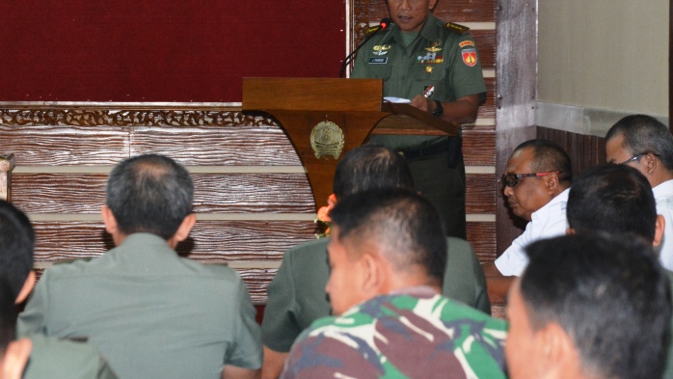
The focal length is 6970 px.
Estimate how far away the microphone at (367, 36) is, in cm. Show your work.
Edge pixels: (389, 18), (338, 76)
Physical size parallel to the image plane ~ 27.6 cm
Size in the image = sqrt((389 - 338)**2 + (76 - 18)**2) = 77 px
Depth = focal length * physical size / size in the image = 6970 * 27.6 / 77 = 2498.3 cm
